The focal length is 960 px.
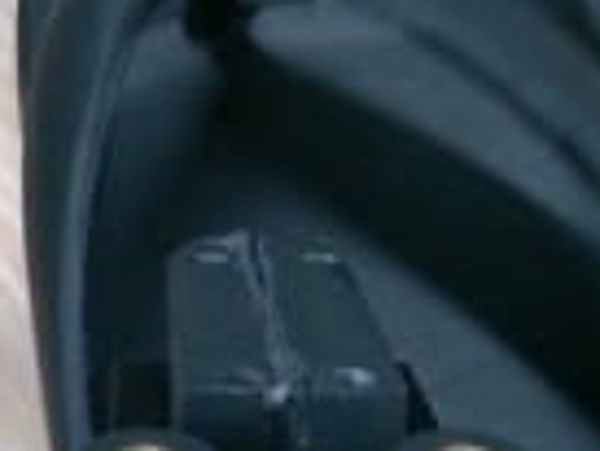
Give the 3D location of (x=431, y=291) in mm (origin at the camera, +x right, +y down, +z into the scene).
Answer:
(21, 11, 160)

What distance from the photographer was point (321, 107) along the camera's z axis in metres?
0.172

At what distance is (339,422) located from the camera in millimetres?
77

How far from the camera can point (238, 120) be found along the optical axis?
17.5 centimetres

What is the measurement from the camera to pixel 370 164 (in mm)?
168

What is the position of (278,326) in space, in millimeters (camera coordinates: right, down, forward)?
(-2, 9, 85)

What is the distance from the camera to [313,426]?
0.077 metres

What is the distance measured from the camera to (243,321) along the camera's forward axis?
8.6cm

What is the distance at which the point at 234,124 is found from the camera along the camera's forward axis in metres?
0.175

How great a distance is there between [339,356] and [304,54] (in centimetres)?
10.2

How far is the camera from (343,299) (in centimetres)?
9.0

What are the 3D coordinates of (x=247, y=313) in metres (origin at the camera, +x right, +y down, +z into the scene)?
(-0.005, 0.008, 0.087)

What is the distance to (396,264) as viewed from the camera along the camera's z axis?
0.164 m
